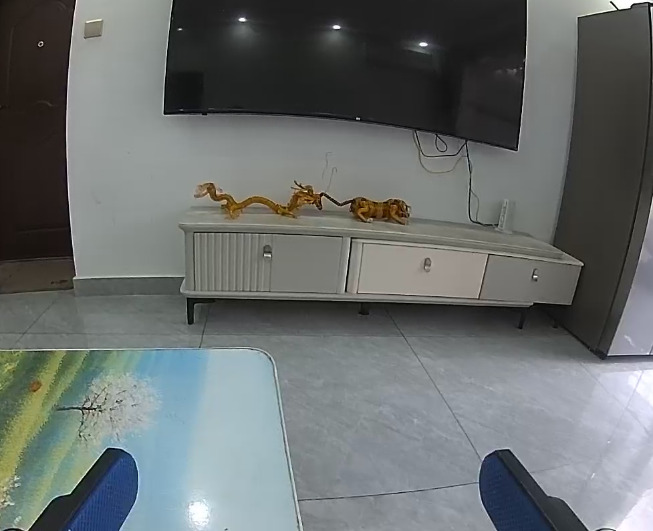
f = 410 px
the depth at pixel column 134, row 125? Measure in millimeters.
Approximately 1568 millimeters.

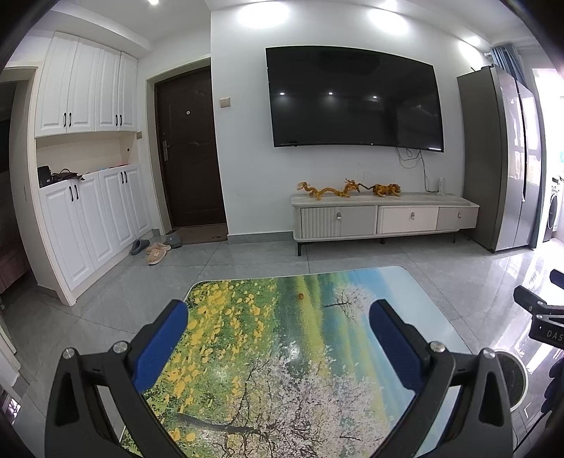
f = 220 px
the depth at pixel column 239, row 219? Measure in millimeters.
Approximately 1913 millimeters.

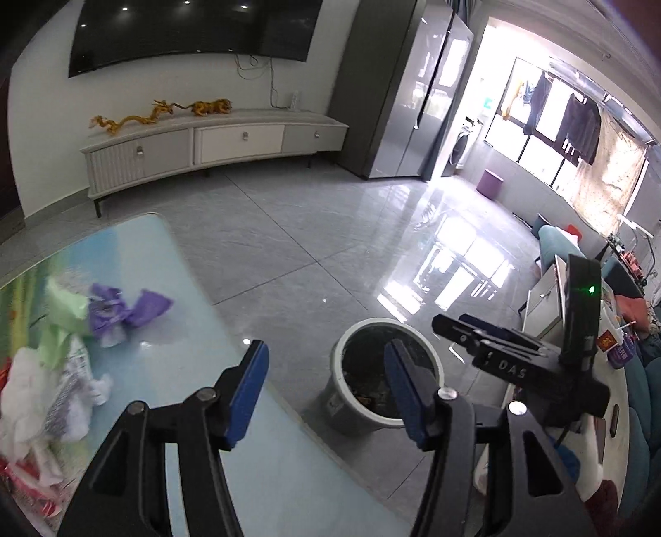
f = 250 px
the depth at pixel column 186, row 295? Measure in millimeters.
Approximately 262 millimeters.

